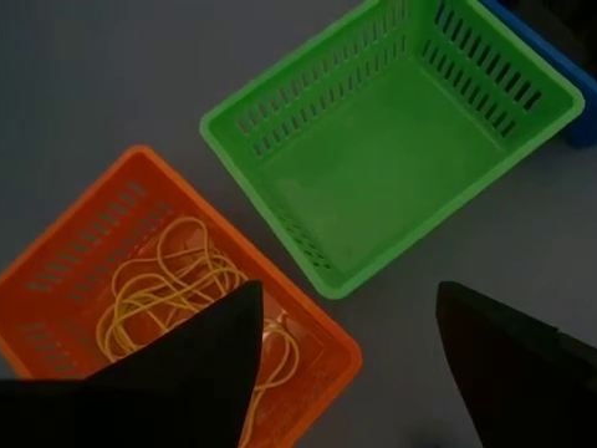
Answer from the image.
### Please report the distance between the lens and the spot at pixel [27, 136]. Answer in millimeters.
about 289 mm

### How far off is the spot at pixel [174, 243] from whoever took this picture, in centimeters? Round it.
about 25 cm

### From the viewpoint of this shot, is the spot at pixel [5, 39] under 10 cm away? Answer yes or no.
no

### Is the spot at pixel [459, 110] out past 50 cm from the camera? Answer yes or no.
no

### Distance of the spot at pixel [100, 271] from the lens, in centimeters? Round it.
about 24 cm

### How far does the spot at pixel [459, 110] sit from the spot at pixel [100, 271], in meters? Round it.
about 0.24 m

